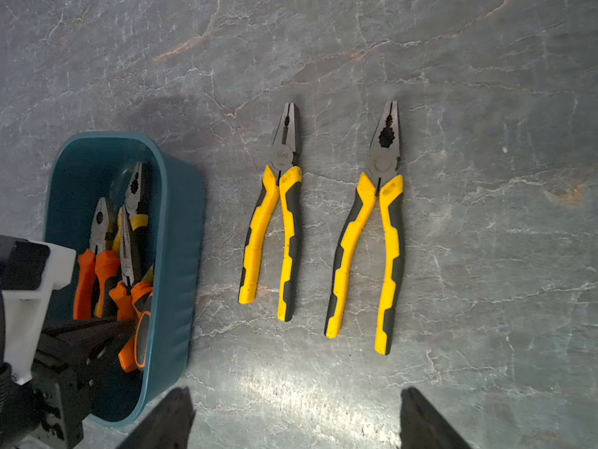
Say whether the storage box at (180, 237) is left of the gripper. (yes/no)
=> Yes.
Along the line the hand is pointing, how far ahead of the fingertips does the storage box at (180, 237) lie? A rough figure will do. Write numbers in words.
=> One hundred eighty millimetres.
